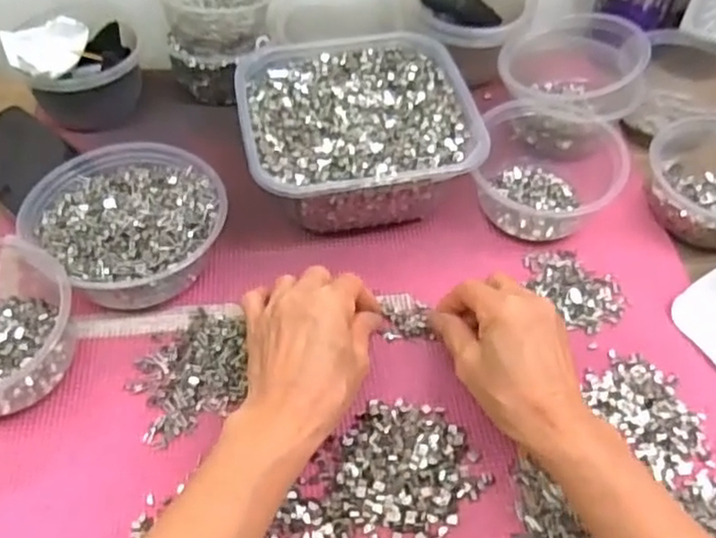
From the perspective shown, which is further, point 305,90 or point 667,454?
point 305,90

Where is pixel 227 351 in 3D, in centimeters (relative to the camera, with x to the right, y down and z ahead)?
(-8.8, 5.6, 45.9)

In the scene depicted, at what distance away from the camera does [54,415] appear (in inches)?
17.13

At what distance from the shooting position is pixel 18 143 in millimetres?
717

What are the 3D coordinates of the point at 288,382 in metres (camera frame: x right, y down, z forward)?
(-0.039, 0.063, 0.381)

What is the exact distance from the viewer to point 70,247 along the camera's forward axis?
0.46 meters

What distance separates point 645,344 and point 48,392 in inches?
15.83

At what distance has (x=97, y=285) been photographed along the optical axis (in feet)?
1.43

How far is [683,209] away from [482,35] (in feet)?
0.75

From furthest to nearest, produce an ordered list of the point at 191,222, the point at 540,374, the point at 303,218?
1. the point at 303,218
2. the point at 191,222
3. the point at 540,374

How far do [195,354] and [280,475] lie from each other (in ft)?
0.44

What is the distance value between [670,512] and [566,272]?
0.21 meters

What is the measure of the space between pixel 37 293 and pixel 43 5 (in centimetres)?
30.8

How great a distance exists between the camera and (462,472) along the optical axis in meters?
0.41

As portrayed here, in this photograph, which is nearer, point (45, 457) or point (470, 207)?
point (45, 457)

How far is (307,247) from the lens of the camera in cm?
52.8

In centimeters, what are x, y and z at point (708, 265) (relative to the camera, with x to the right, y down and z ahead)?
(26.3, -0.2, 51.2)

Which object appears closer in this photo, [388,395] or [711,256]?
[388,395]

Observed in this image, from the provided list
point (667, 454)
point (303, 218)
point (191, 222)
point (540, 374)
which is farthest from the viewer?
point (303, 218)

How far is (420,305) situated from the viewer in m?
0.49

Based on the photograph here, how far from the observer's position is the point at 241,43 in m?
0.60

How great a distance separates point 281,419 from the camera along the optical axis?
0.37m
